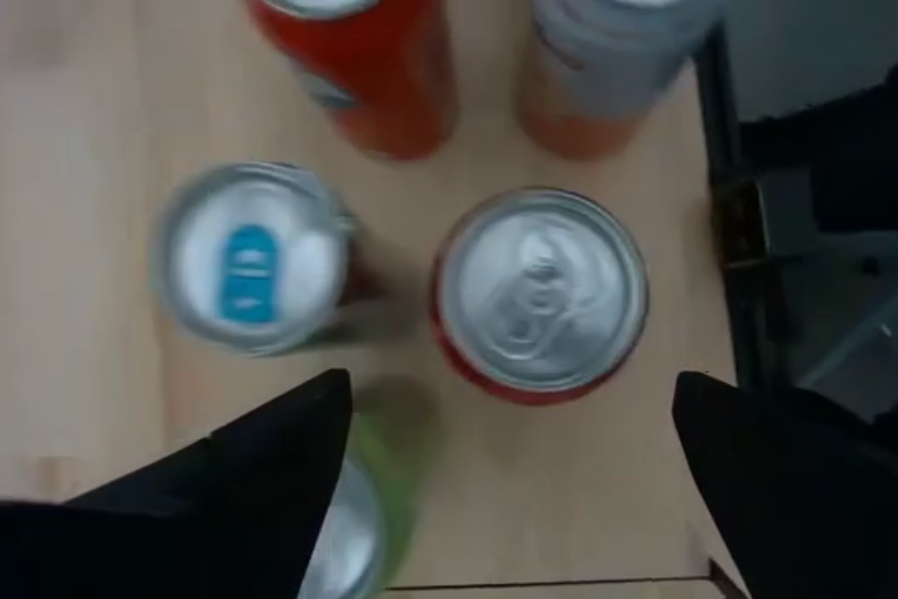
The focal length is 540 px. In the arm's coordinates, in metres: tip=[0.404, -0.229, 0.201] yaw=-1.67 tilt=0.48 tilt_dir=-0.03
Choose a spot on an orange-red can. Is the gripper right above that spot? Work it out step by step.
Orange-red can: at (358, 67)
Going straight down, the gripper lands at: (512, 392)
Offset right in the image ≈ -0.049 m
Offset up in the image ≈ 0.104 m
Image right, in the arm's axes = (cos(yaw), sin(yaw)) = (cos(-1.67), sin(-1.67)) = (-0.099, -0.995)
Image up, in the arm's axes = (-sin(yaw), cos(yaw)) = (0.995, -0.099)
Move = offset right * image right + offset up * image up = -0.049 * (-0.099, -0.995) + 0.104 * (0.995, -0.099) = (0.108, 0.038) m
New position = tip + move = (0.404, -0.229) + (0.108, 0.038) = (0.512, -0.191) m
Distance to move = sqrt(0.108^2 + 0.038^2) = 0.114 m
Lined up (within 0.02 m)? 0.114 >= 0.02, so no
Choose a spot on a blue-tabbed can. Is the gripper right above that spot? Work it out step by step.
Blue-tabbed can: at (250, 258)
Going straight down, the gripper lands at: (512, 392)
Offset right in the image ≈ -0.069 m
Offset up in the image ≈ 0.035 m
Image right, in the arm's axes = (cos(yaw), sin(yaw)) = (cos(-1.67), sin(-1.67)) = (-0.099, -0.995)
Image up, in the arm's axes = (-sin(yaw), cos(yaw)) = (0.995, -0.099)
Move = offset right * image right + offset up * image up = -0.069 * (-0.099, -0.995) + 0.035 * (0.995, -0.099) = (0.042, 0.065) m
New position = tip + move = (0.404, -0.229) + (0.042, 0.065) = (0.446, -0.164) m
Distance to move = sqrt(0.042^2 + 0.065^2) = 0.077 m
Lined up (within 0.02 m)? 0.077 >= 0.02, so no
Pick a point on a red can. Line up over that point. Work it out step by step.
Red can: at (541, 297)
Going straight down, the gripper lands at: (512, 392)
Offset right in the image ≈ 0.007 m
Offset up in the image ≈ 0.026 m
Image right, in the arm's axes = (cos(yaw), sin(yaw)) = (cos(-1.67), sin(-1.67)) = (-0.099, -0.995)
Image up, in the arm's axes = (-sin(yaw), cos(yaw)) = (0.995, -0.099)
Move = offset right * image right + offset up * image up = 0.007 * (-0.099, -0.995) + 0.026 * (0.995, -0.099) = (0.025, -0.010) m
New position = tip + move = (0.404, -0.229) + (0.025, -0.010) = (0.429, -0.239) m
Distance to move = sqrt(0.025^2 + (-0.010)^2) = 0.027 m
Lined up to begin with (within 0.02 m)? 0.027 >= 0.02, so no
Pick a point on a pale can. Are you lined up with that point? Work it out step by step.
Pale can: at (616, 59)
Going straight down, the gripper lands at: (512, 392)
Offset right in the image ≈ 0.035 m
Offset up in the image ≈ 0.105 m
Image right, in the arm's axes = (cos(yaw), sin(yaw)) = (cos(-1.67), sin(-1.67)) = (-0.099, -0.995)
Image up, in the arm's axes = (-sin(yaw), cos(yaw)) = (0.995, -0.099)
Move = offset right * image right + offset up * image up = 0.035 * (-0.099, -0.995) + 0.105 * (0.995, -0.099) = (0.101, -0.045) m
New position = tip + move = (0.404, -0.229) + (0.101, -0.045) = (0.505, -0.274) m
Distance to move = sqrt(0.101^2 + (-0.045)^2) = 0.111 m
Lined up (within 0.02 m)? 0.111 >= 0.02, so no
